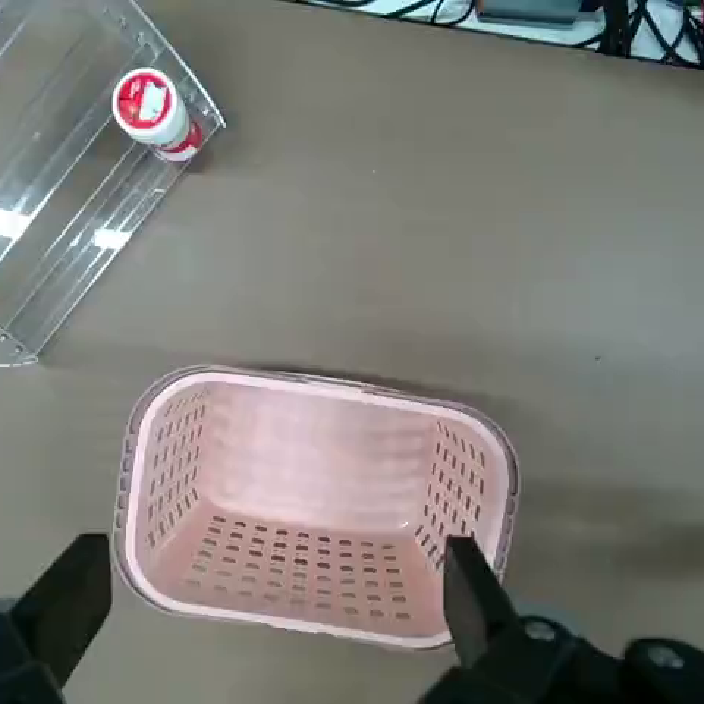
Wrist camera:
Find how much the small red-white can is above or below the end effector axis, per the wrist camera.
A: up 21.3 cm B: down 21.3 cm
A

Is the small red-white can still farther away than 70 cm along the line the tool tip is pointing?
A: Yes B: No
B

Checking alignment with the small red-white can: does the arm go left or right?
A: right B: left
B

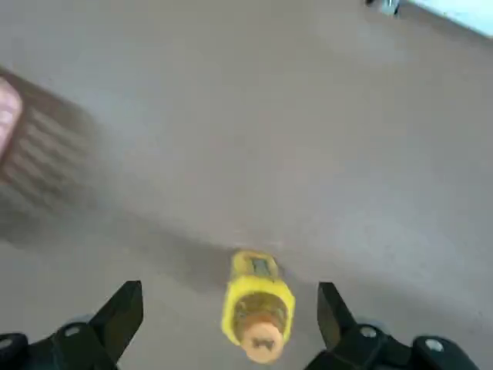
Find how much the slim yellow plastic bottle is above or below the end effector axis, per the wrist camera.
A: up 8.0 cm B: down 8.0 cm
B

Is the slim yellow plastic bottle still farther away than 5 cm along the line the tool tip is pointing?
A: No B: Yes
B

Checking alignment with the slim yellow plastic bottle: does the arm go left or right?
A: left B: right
B

